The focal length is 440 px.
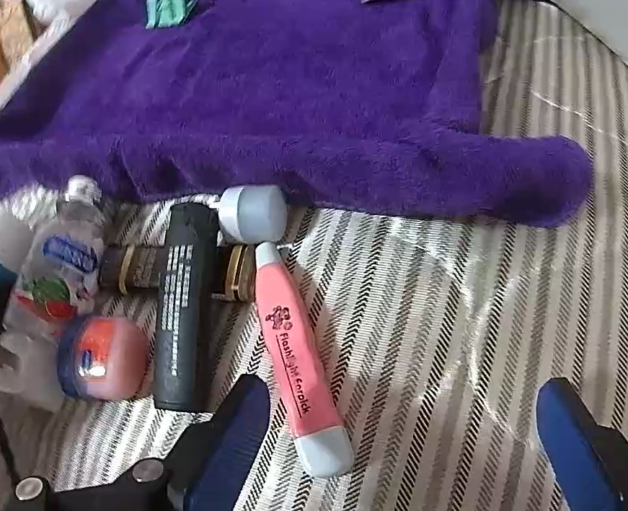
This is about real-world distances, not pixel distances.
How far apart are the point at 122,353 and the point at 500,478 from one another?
0.14 meters

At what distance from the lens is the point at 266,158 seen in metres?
0.16

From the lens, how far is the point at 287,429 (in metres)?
0.14

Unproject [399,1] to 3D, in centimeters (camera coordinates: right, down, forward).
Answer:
(4.7, -16.0, 24.3)

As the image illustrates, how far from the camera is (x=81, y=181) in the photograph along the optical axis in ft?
0.66

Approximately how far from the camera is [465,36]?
0.17 m

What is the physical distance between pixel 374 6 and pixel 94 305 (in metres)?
0.23

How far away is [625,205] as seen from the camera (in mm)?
147

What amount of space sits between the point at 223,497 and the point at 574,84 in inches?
9.00

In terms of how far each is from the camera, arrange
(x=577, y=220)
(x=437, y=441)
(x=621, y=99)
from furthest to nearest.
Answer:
(x=621, y=99), (x=577, y=220), (x=437, y=441)

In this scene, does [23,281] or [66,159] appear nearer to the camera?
[23,281]

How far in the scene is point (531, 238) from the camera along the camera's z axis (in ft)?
0.50

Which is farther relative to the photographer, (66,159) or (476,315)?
(66,159)

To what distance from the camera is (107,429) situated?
162mm

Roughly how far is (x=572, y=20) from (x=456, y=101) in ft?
0.49

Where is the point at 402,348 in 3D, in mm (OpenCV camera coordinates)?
(30, 32, 147)

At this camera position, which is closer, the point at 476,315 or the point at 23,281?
the point at 476,315

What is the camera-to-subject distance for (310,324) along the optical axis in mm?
156

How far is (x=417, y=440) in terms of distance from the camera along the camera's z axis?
0.429 ft

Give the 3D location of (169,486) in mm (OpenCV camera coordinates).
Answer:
(-28, 41, 71)

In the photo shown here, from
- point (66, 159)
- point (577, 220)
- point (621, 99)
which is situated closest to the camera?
point (577, 220)

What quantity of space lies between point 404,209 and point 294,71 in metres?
0.12

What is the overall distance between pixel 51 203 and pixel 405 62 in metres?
0.23
